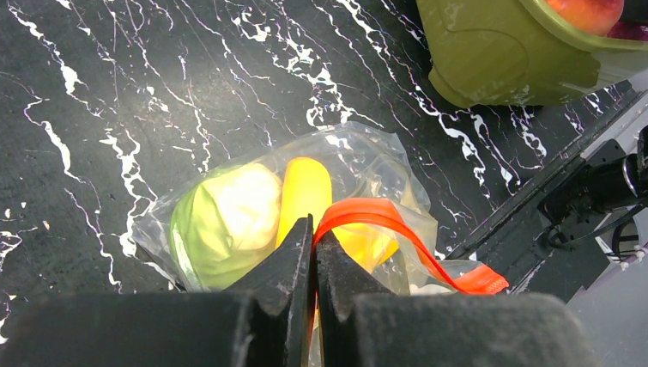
Estimate depth: the zip-top bag at 365,155. Reply in plain English. The zip-top bag at 365,155 sits 38.1cm from the camera.
farther from camera: point 251,198 or point 92,160? Reply in plain English. Comparing point 251,198 with point 92,160, the object at greater depth is point 92,160.
Quick sanity check: point 94,41 more than 17cm out from the camera? Return a boolean. true
Measure how far the zip-top bag at 365,155 and point 11,75 are from each other. Reply in plain English. The 3D distance between the zip-top bag at 365,155 and point 11,75 comes to 32.7cm.
Ranking point 305,227 and point 170,39 by distance from the camera, which comes out farther? Reply in plain English. Of point 305,227 and point 170,39, the more remote from the camera is point 170,39.
What's the range from the camera to point 499,224? Reply in plain English. The range from the camera to point 499,224 is 44.3cm.
How far is point 11,75 from me, looking through this camera? Reply in plain English. Measured from the camera, point 11,75 is 31.3cm away.
I'm wondering how far point 94,41 is from point 92,160. Reply in plain English. From point 92,160 to point 94,41 it is 11.9cm.
